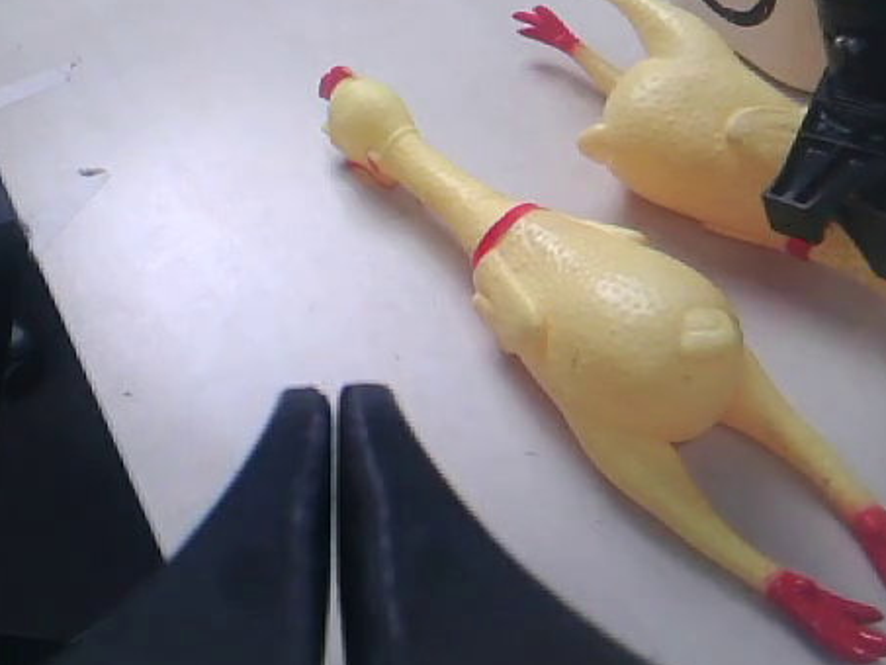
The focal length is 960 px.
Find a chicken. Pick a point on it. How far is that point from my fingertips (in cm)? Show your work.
Where the fingertips would meet: pixel (328, 455), depth ≈ 12.0 cm
Chicken: pixel (634, 345), depth ≈ 39.2 cm
Ahead = object depth − fingertip depth = 39.2 − 12.0 = 27.2 cm
Right of the fingertips ≈ 12.3 cm
Down from the fingertips ≈ 2.7 cm
Total distance = √(ahead² + right² + down²) = √(27.2² + 12.3² + 2.7²) = 30.0 cm
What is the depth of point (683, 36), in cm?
49.3
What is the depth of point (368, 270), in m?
0.513
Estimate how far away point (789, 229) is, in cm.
38.7
